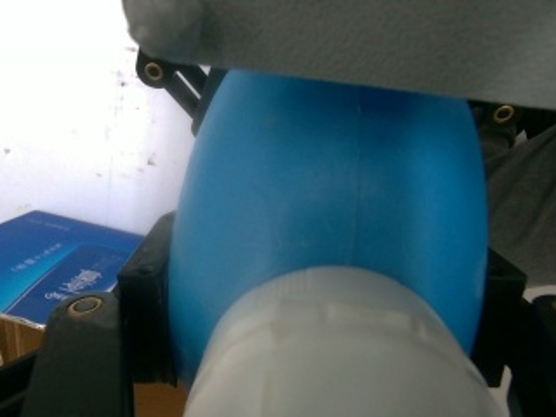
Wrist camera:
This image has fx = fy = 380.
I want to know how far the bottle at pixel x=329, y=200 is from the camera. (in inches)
2.6 inches
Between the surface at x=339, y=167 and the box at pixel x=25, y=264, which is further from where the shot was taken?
the box at pixel x=25, y=264
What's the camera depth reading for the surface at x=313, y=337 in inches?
2.0 inches
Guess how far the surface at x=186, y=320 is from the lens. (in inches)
2.9 inches
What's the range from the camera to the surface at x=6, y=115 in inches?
14.4 inches
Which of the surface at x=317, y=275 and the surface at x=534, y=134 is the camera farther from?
the surface at x=534, y=134
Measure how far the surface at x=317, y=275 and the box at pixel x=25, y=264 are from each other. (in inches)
12.3 inches
